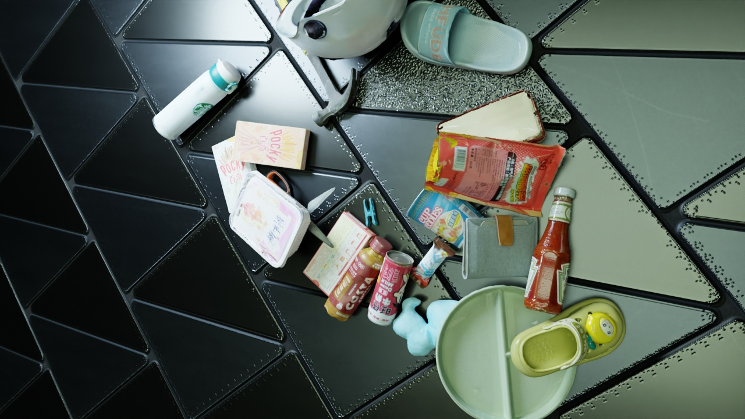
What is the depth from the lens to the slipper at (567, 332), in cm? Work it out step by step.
Opposite edges: (515, 367), (622, 313)
Real span across the view ~ 18.7 cm
Apparent span = sqrt((622 - 515)**2 + (367 - 313)**2) = 120 px
Focal length ~ 530 px
Depth = focal length * real span / apparent span = 530 * 18.7 / 120 = 82.6 cm
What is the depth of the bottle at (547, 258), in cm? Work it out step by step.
Opposite edges: (565, 186), (541, 311)
Real span across the view ~ 20.6 cm
Apparent span = sqrt((565 - 541)**2 + (311 - 186)**2) = 127 px
Depth = focal length * real span / apparent span = 530 * 20.6 / 127 = 86.0 cm
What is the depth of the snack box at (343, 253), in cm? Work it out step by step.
Opposite edges: (360, 221), (313, 282)
Real span across the view ~ 15.2 cm
Apparent span = sqrt((360 - 313)**2 + (282 - 221)**2) = 77 px
Depth = focal length * real span / apparent span = 530 * 15.2 / 77 = 104.6 cm
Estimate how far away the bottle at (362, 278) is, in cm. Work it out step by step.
Opposite edges: (385, 239), (331, 316)
Real span across the view ~ 18.0 cm
Apparent span = sqrt((385 - 331)**2 + (316 - 239)**2) = 94 px
Depth = focal length * real span / apparent span = 530 * 18.0 / 94 = 101.5 cm
